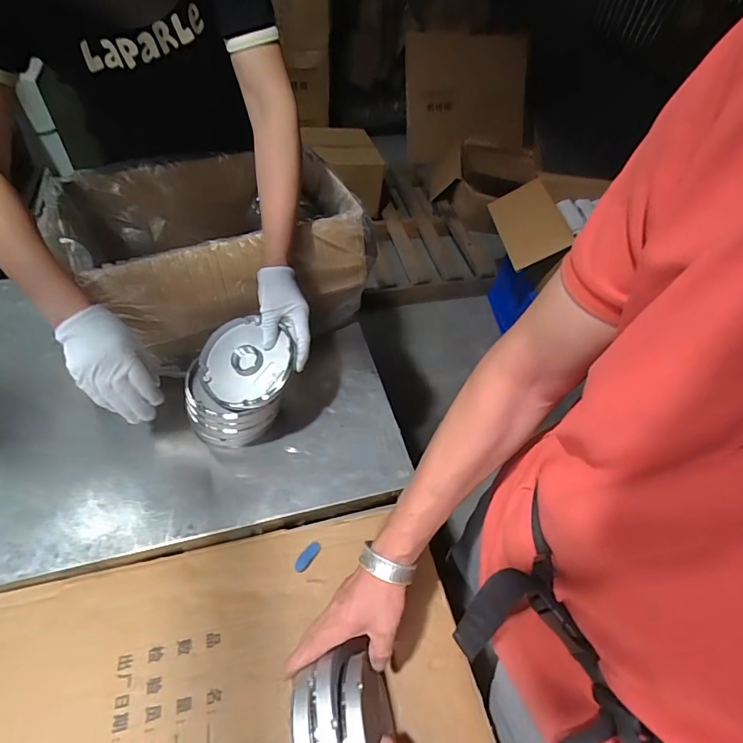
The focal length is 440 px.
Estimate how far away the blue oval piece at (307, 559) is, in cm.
61.4
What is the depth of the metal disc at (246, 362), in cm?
64.2
